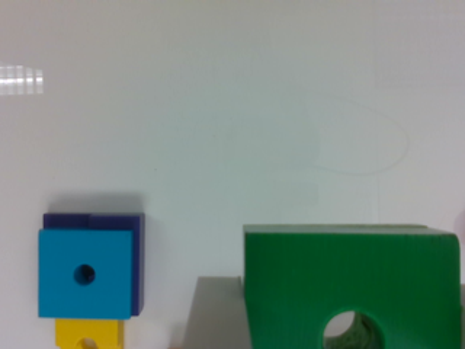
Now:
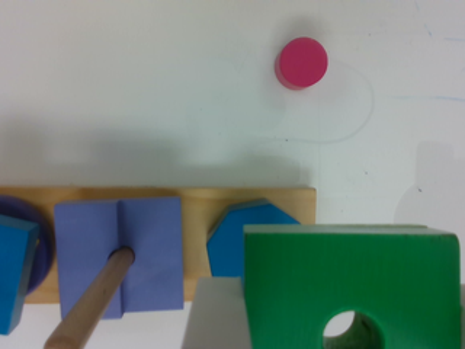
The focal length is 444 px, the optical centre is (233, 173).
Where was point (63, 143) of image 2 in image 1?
hidden
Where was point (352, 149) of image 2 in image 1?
out of view
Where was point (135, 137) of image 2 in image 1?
hidden
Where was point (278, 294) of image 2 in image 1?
moved
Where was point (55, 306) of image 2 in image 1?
out of view
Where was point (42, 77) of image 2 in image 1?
hidden
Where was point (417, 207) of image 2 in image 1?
out of view
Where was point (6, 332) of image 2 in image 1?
out of view
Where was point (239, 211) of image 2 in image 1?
out of view
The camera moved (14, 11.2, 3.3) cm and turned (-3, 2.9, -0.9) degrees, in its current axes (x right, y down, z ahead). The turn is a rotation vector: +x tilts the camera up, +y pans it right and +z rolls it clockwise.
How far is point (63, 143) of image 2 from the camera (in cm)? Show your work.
In image 1: hidden, so can't triangulate
Estimated depth: about 34.1 cm
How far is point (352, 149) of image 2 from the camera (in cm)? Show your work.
In image 1: out of view, so can't triangulate
Estimated depth: about 35.1 cm
